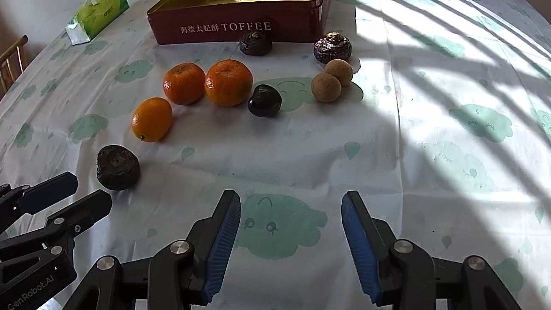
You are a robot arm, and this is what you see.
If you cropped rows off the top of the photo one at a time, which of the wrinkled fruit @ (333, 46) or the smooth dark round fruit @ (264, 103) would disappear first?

The wrinkled fruit.

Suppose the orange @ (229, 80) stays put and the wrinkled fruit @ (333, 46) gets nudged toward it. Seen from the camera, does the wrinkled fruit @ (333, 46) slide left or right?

Left.

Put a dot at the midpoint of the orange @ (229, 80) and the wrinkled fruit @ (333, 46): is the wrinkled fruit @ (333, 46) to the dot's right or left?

Right.

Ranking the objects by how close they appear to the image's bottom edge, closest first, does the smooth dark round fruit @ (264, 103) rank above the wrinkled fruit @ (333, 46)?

Yes.

